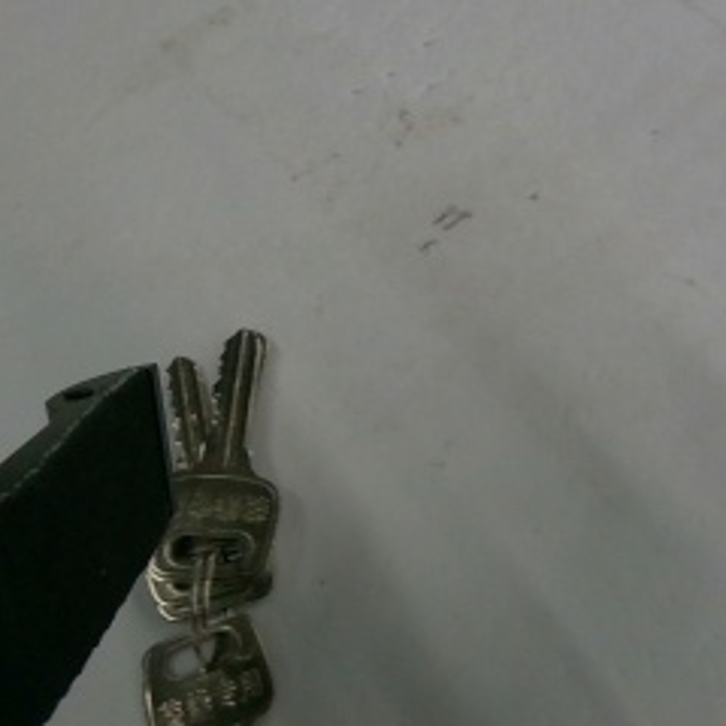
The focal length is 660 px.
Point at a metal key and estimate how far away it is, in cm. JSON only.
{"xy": [216, 691], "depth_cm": 11.9}
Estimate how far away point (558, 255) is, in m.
0.156
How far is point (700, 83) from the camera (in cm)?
17.5
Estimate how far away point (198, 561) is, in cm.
12.5
